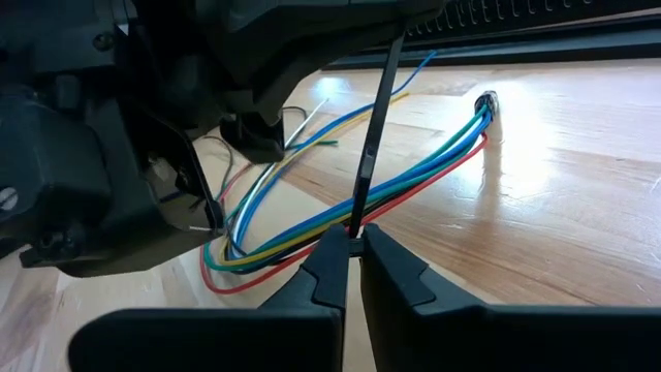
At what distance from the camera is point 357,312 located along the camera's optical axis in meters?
0.138

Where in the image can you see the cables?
(414, 164)

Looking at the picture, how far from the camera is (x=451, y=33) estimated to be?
1.151 ft

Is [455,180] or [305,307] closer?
[305,307]

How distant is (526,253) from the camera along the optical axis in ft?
0.425

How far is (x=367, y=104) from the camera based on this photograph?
0.309 meters

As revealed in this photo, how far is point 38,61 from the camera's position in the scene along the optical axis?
87mm

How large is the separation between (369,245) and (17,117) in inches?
3.53

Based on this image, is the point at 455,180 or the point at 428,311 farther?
the point at 455,180

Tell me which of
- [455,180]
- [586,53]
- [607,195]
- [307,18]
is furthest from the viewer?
[586,53]

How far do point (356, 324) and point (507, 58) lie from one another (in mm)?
244

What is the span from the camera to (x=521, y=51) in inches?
10.11

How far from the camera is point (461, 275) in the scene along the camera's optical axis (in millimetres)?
133

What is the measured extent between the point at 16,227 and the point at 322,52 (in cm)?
10.0

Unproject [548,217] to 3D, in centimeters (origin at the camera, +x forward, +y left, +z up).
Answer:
(13.8, -9.1, -1.4)

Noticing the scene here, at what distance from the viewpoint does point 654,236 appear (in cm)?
11.6

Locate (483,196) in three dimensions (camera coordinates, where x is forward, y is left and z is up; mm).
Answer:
(162, -75, -6)

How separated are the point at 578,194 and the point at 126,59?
176 millimetres
